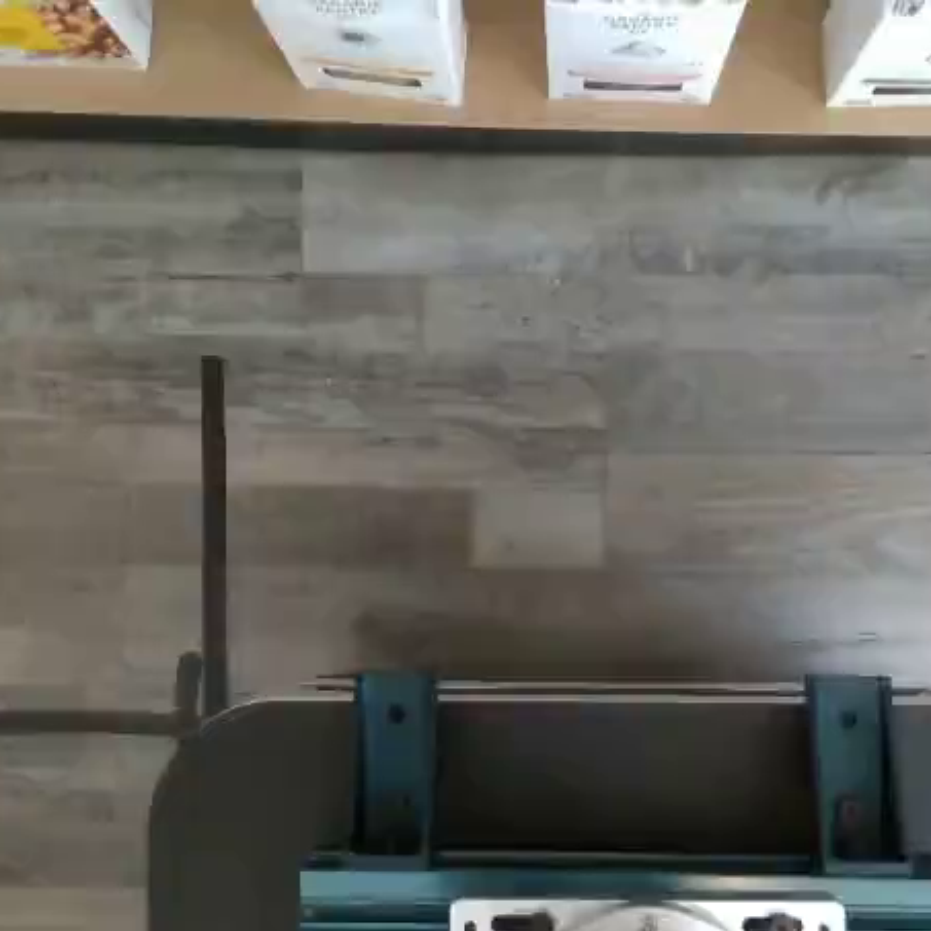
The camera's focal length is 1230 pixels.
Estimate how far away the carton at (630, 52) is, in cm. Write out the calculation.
Real size ≈ 11.8 cm
Opposite edges: (547, 52), (728, 52)
Apparent size = 728 − 547 = 181 px
Distance from the camera = focal length × real size / apparent size = 1230 × 11.8 / 181 = 80.2 cm
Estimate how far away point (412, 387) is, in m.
0.99
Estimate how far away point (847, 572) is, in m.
0.98
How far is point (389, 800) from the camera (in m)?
0.65
